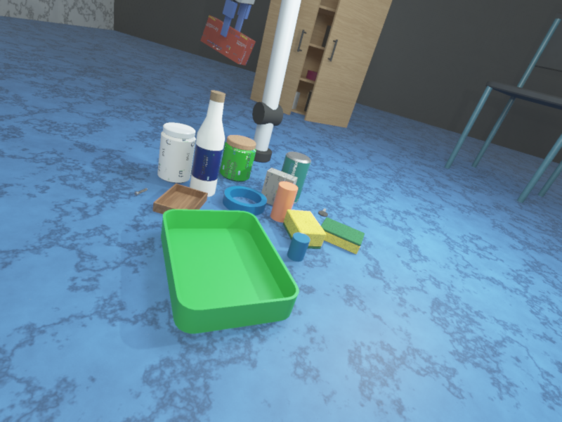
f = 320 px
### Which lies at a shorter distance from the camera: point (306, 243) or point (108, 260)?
Point (108, 260).

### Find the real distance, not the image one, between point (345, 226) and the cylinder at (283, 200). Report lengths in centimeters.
15.8 centimeters.

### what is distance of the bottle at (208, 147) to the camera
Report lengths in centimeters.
68.5 centimeters.

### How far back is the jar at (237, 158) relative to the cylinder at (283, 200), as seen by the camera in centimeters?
12.0 centimeters.

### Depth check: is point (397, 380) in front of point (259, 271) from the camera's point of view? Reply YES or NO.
YES.

